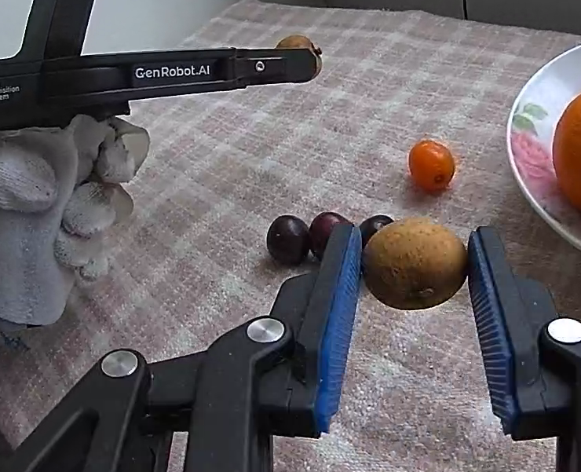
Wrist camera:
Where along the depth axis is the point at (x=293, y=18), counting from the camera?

Roughly 45.0 cm

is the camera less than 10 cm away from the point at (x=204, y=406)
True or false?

True

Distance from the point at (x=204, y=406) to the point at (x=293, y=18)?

Roughly 45.1 cm

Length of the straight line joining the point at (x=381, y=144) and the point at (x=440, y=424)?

Roughly 17.5 cm

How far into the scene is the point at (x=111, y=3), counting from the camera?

Roughly 44.6 cm

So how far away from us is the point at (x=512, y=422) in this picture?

Roughly 6.7 cm

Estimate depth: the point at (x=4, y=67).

Roughly 16.7 cm

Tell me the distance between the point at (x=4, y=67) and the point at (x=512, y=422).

Roughly 20.5 cm

